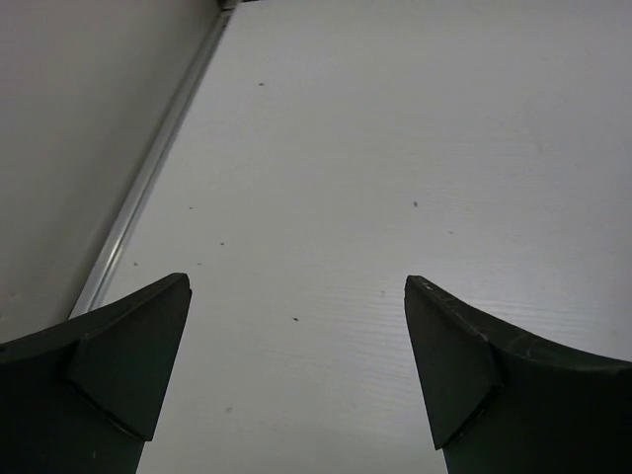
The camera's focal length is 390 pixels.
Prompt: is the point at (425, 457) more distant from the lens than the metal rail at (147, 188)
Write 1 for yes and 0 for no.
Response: 0

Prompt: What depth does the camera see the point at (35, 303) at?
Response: 0.384 m

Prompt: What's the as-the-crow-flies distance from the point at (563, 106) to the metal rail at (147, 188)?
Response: 0.416 m

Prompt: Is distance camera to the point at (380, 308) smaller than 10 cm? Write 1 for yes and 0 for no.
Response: 0

